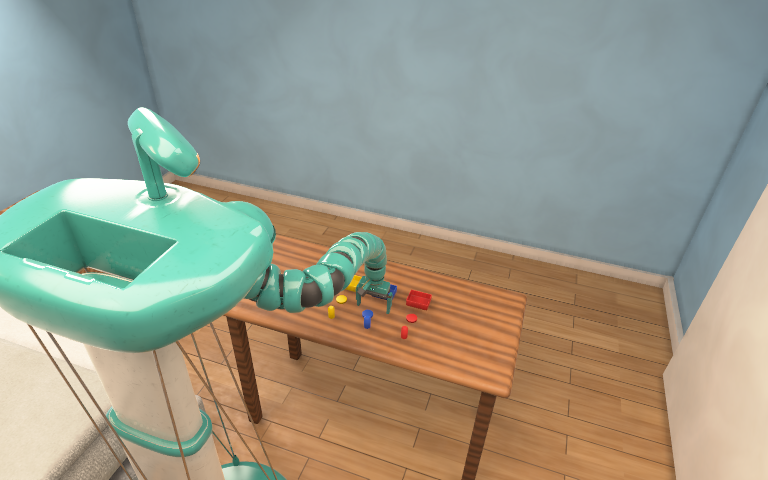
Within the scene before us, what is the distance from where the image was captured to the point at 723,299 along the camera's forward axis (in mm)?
2236

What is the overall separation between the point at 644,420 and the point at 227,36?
11.406 feet

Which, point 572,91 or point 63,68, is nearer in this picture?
point 572,91

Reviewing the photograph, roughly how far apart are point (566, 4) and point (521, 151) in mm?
883

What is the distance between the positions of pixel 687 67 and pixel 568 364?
172.9 cm

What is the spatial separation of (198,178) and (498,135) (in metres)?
2.552

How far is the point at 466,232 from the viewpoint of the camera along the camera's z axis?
12.185ft

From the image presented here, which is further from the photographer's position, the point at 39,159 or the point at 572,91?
the point at 39,159

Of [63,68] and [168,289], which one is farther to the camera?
[63,68]

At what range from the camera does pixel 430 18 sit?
9.735ft

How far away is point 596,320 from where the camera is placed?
3.140 metres

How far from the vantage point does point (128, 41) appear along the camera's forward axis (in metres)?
3.625

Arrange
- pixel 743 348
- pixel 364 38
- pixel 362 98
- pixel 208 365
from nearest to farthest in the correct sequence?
pixel 743 348 → pixel 208 365 → pixel 364 38 → pixel 362 98

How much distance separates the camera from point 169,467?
1342 millimetres

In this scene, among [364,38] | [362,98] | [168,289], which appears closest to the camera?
[168,289]

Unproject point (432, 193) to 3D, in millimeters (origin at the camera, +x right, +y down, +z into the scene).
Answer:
(350, -336, 3631)

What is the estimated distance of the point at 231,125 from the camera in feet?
12.772

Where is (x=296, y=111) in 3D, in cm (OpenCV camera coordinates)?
(-63.2, -92.8, 362.8)

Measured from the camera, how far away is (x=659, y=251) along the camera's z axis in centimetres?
330.1

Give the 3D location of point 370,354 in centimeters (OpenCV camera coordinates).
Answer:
(-5.0, 42.0, 184.3)

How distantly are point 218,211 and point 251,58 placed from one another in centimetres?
274.6

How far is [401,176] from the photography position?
3638mm

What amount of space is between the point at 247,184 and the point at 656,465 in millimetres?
3384
